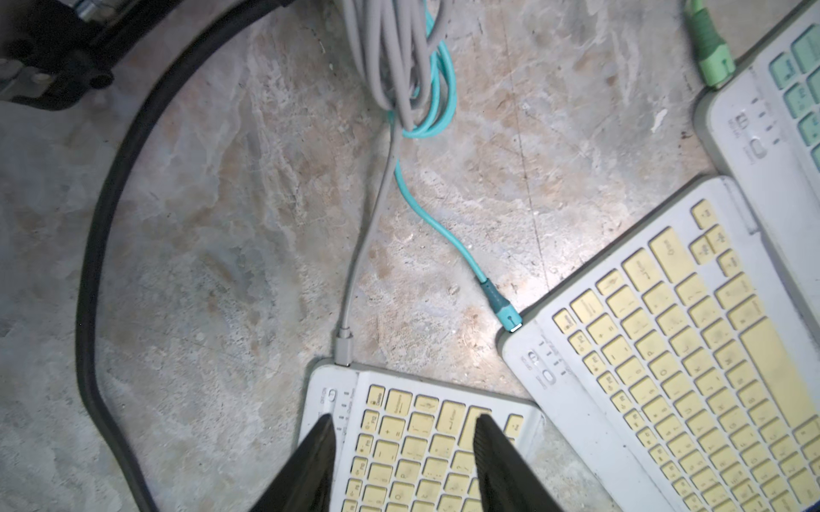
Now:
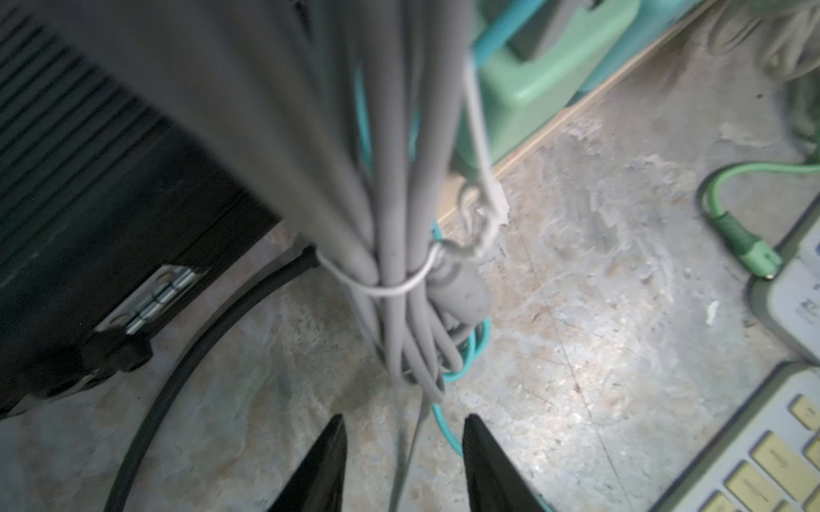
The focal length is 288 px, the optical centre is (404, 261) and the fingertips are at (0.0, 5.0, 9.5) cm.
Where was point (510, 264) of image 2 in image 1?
[486, 43]
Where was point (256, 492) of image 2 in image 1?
[231, 240]
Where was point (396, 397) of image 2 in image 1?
[362, 168]
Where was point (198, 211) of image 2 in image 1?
out of view
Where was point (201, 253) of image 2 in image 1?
out of view
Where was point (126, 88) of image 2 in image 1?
out of view
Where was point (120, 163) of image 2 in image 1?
out of view
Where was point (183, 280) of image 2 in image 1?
out of view
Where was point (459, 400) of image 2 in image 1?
[419, 176]
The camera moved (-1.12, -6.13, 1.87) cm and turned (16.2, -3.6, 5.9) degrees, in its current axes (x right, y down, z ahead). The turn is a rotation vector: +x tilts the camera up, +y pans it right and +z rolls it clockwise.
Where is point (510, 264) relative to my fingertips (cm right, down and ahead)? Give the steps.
In image 1: (486, 43)
Lens distortion: small, but non-square pixels can throw off triangulation
Estimated depth ~ 13.9 cm
Right of the camera = (x - centre x) * depth / focal length = (510 - 404) * 13.9 / 288 = 5.1 cm
Down from the camera = (y - centre y) * depth / focal length = (264 - 261) * 13.9 / 288 = 0.1 cm
From the fingertips = (right, down, depth) - fingertips = (5.1, 0.1, 13.9) - (0.0, 5.0, 9.5) = (5.1, -4.9, 4.4) cm
Between the fingers? no
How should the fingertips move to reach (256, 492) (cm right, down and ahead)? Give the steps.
In image 1: (231, 240)
Lens distortion: small, but non-square pixels can throw off triangulation
Estimated depth ~ 13.9 cm
Right of the camera ~ -7.2 cm
Down from the camera ~ 10.5 cm
From the fingertips = (right, down, depth) - fingertips = (-7.2, 10.5, 13.9) - (0.0, 5.0, 9.5) = (-7.2, 5.5, 4.4) cm
Between the fingers? no
